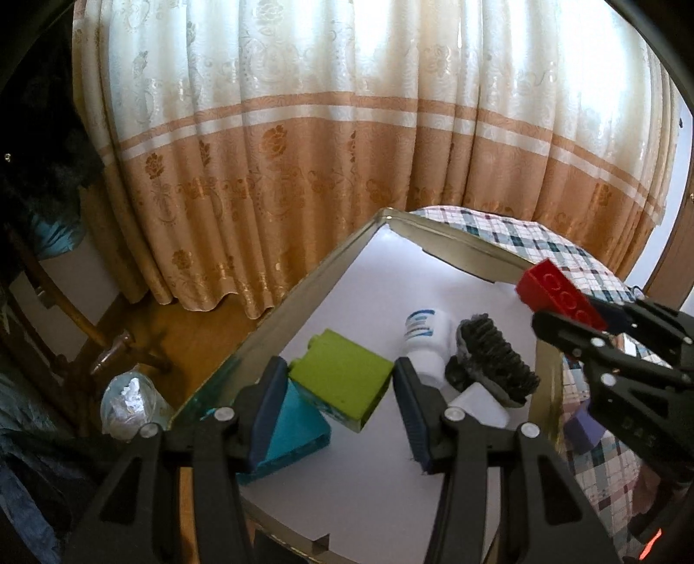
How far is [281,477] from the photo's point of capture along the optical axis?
0.126 metres

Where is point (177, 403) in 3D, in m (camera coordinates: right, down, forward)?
(-0.539, 0.354, 0.709)

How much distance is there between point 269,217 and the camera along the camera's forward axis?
2.102 ft

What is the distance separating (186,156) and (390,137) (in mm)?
570

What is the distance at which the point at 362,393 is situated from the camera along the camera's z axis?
0.104m

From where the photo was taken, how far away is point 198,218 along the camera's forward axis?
736 millimetres

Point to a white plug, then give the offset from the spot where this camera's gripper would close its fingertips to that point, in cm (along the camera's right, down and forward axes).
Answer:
(479, 404), offset (8.8, 3.3, 1.0)

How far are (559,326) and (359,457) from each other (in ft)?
0.449

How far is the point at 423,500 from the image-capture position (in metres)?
0.116

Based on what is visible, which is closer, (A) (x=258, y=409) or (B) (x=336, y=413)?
(A) (x=258, y=409)

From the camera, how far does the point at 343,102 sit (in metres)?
0.421

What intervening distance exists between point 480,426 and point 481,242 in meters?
0.228

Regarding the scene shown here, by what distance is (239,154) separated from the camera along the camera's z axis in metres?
0.562

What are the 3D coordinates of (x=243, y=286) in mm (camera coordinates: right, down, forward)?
(-314, -34, 823)

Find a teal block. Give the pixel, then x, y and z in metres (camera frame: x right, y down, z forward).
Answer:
(291, 434), at (-0.024, 0.069, 0.120)

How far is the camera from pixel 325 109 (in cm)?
46.0

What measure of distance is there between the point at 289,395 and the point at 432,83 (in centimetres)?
59.0

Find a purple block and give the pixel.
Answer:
[584, 427]

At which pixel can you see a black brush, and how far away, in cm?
[495, 360], 14.3 cm

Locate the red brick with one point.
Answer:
(558, 293)

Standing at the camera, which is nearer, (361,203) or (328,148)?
(328,148)

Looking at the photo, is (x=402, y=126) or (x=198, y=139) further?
(x=198, y=139)

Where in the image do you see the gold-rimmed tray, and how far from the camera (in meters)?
(304, 304), 0.199 meters
